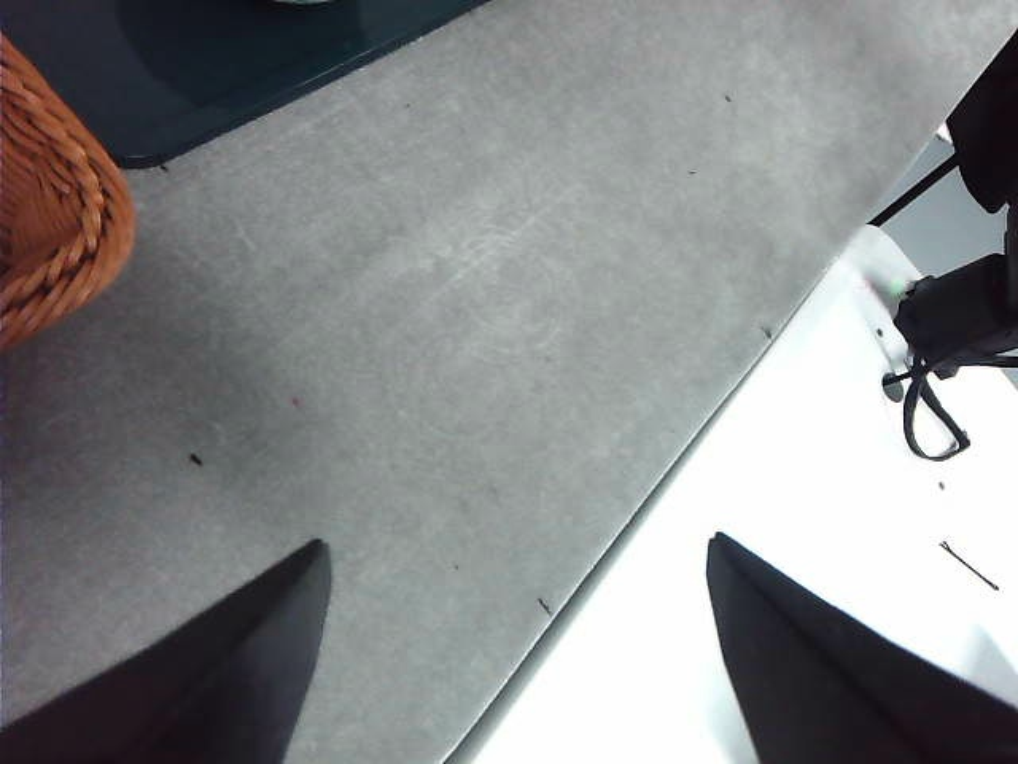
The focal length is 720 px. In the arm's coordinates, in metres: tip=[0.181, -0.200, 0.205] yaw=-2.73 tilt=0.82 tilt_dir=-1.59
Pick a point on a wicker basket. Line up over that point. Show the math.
Wicker basket: at (66, 199)
Spot straight below the gripper: (332, 619)
Gap right in the image ≈ -0.105 m
Gap up in the image ≈ 0.121 m
Image right, in the arm's axes = (cos(yaw), sin(yaw)) = (cos(-2.73), sin(-2.73)) = (-0.916, -0.400)
Image up, in the arm's axes = (-sin(yaw), cos(yaw)) = (0.400, -0.916)
Move = gap right × image right + gap up × image up = -0.105 × (-0.916, -0.400) + 0.121 × (0.400, -0.916) = (0.145, -0.069) m
New position = tip + move = (0.181, -0.200) + (0.145, -0.069) = (0.326, -0.269) m
Distance to move = √(0.145² + (-0.069)²) = 0.161 m
Lined up already (within 0.02 m)? 0.161 ≥ 0.02, so no
